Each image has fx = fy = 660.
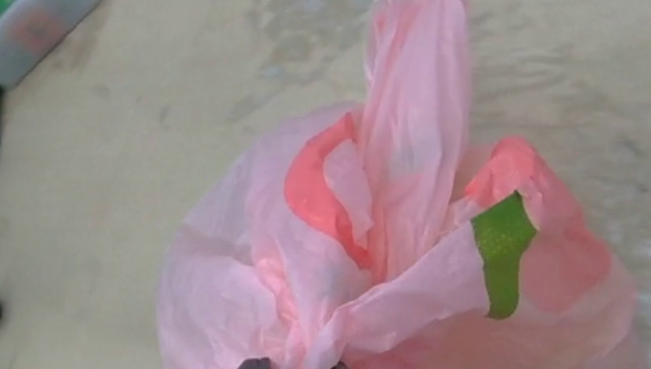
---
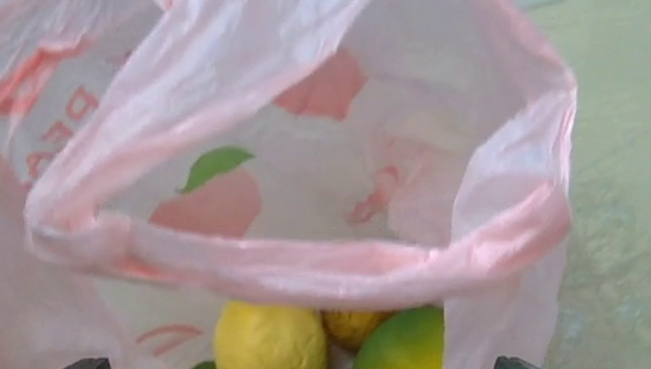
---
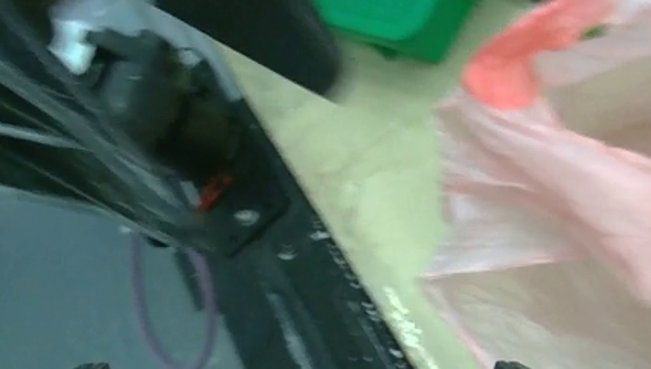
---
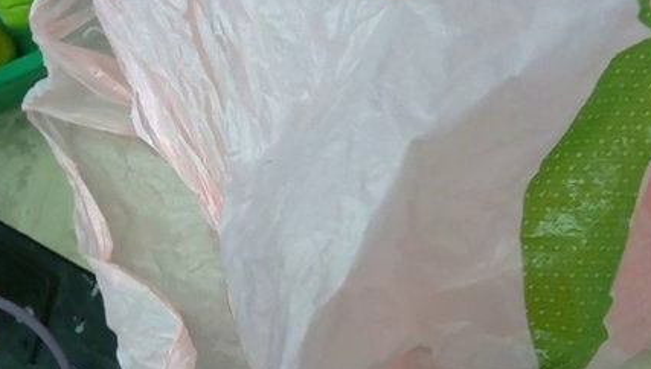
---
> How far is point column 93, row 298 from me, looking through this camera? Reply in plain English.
Roughly 443 mm from the viewpoint.
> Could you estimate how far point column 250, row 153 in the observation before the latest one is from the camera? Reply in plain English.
Close to 557 mm.
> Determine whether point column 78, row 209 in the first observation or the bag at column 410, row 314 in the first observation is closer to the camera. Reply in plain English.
The bag at column 410, row 314 in the first observation, by the look of it.
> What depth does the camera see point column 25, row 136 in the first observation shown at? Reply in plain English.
Somewhere near 482 mm.
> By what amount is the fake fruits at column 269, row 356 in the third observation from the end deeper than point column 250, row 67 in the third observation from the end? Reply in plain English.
Looks like 215 mm.
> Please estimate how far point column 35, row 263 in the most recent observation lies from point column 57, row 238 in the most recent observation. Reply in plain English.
Estimated: 24 mm.
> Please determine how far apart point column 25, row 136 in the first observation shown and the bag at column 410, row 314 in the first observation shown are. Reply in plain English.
Around 419 mm.
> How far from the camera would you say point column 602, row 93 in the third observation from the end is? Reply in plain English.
457 mm.
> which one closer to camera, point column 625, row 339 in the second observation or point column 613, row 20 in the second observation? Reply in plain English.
Point column 625, row 339 in the second observation is nearer the lens.
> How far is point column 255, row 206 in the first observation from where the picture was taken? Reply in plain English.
Looks like 173 mm.
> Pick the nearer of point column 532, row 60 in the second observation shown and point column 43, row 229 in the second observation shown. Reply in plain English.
Point column 43, row 229 in the second observation shown is closest.
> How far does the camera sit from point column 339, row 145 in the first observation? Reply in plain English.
177 mm.
